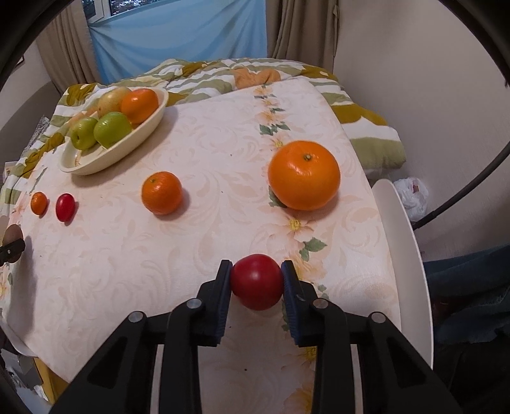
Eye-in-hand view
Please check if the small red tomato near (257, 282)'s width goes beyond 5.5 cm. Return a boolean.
false
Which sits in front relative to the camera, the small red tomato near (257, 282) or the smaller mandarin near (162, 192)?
small red tomato
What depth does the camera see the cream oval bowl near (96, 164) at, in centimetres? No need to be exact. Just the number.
16
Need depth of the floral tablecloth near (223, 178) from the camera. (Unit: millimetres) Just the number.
180
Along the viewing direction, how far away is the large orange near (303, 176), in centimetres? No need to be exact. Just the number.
13
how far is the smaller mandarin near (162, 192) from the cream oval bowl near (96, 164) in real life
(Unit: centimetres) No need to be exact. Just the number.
12
